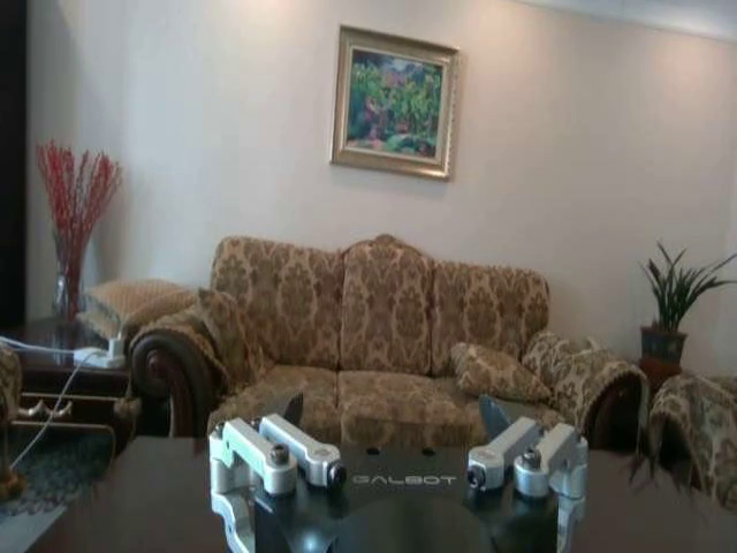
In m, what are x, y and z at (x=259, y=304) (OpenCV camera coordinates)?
(-0.612, 0.104, 2.048)

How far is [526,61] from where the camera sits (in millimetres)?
2496

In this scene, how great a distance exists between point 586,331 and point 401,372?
4.736ft

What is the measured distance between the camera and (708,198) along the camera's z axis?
2684mm

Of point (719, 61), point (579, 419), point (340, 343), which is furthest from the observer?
point (719, 61)

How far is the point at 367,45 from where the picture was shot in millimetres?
2358

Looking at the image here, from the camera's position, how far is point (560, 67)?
252.3 cm

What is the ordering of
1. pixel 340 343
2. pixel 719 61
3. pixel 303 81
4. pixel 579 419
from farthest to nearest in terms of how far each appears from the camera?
1. pixel 719 61
2. pixel 303 81
3. pixel 340 343
4. pixel 579 419

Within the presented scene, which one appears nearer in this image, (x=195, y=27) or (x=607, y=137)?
(x=195, y=27)

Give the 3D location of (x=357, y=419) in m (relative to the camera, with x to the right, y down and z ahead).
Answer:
(-0.058, 0.431, 1.532)

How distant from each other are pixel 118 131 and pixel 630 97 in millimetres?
3360

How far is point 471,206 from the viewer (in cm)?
251.7

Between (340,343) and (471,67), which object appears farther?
(471,67)

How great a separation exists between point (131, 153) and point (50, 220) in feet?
1.847

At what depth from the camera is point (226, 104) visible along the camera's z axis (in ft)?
7.572

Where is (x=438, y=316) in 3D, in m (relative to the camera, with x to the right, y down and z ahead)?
(0.389, 0.162, 2.199)

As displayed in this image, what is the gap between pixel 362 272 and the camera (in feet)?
7.134

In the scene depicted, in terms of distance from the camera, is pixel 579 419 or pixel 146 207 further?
pixel 146 207

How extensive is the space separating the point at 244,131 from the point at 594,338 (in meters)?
2.580

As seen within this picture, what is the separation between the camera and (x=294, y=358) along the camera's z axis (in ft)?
6.677

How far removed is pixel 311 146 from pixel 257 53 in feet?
1.742

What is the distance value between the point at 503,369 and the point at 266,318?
1.254m

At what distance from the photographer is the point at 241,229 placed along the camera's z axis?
7.718 ft
